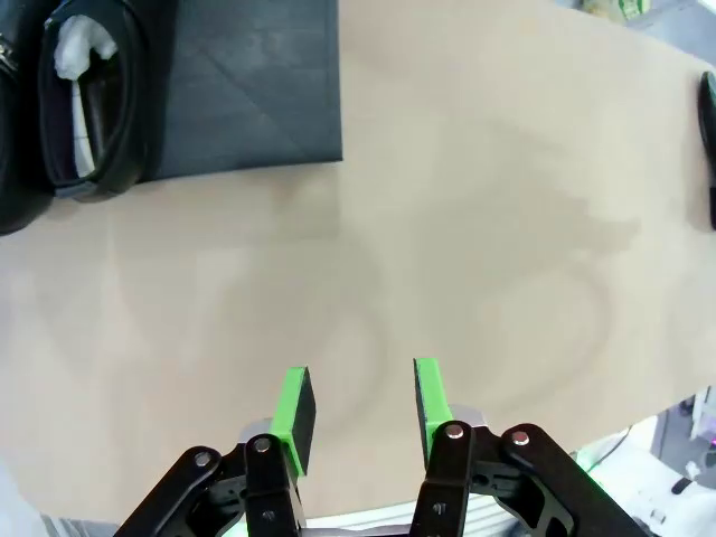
| depth to the stand at (247, 91) | 10.9 in |
| far object pixel (172, 104) vs pixel (403, 120) | pixel (403, 120) |
| pixel (49, 445) depth from viewpoint | 13.6 in |
| depth reading for pixel (273, 320) | 14.9 in |
| viewer distance to pixel (47, 355) | 13.2 in |
| pixel (467, 62) z distance from camera | 14.8 in |
